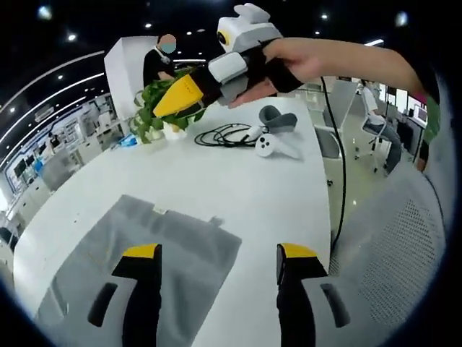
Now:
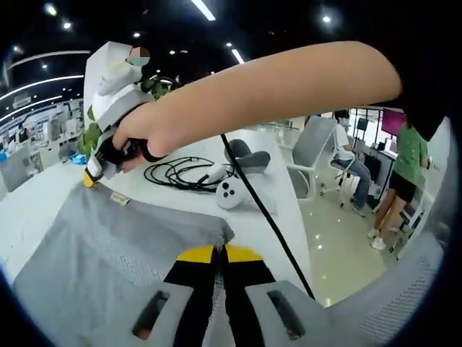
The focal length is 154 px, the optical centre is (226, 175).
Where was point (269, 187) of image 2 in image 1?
[297, 141]
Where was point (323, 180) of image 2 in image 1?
[358, 144]
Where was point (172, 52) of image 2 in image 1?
[188, 33]
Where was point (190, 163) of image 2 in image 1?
[231, 129]
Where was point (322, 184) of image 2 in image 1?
[356, 148]
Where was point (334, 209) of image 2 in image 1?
[368, 173]
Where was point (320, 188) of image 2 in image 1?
[355, 152]
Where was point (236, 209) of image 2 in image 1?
[271, 156]
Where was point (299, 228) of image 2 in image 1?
[320, 169]
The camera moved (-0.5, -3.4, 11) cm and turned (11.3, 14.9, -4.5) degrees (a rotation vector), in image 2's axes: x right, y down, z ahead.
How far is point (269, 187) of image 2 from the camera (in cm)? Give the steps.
In image 1: (297, 141)
Lens distortion: too large to triangulate
Estimated depth ≈ 41.8 cm
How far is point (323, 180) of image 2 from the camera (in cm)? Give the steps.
In image 1: (358, 144)
Lens distortion: too large to triangulate
Estimated depth ≈ 238.2 cm
